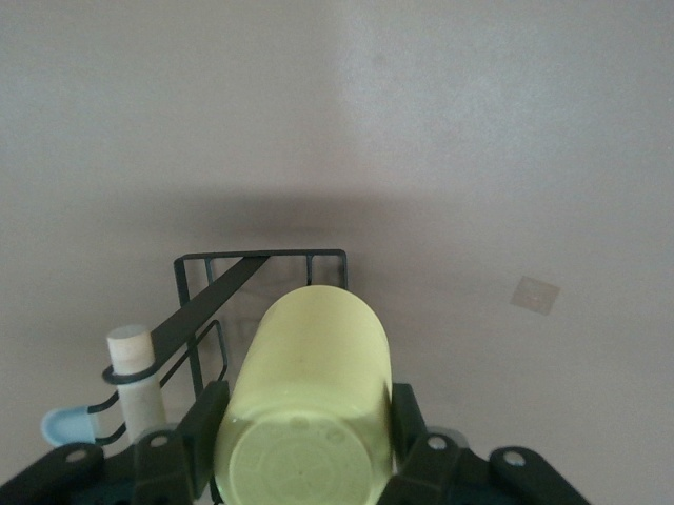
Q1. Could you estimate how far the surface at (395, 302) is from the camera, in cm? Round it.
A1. About 31 centimetres.

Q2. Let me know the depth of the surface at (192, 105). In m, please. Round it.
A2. About 0.29 metres.

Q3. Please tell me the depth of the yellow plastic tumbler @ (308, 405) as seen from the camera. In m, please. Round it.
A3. About 0.12 metres.

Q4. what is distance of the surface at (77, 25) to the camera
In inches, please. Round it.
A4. About 11 inches.

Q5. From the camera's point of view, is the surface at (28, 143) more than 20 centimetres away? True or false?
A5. True.

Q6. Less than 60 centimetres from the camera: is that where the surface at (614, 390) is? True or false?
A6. True.

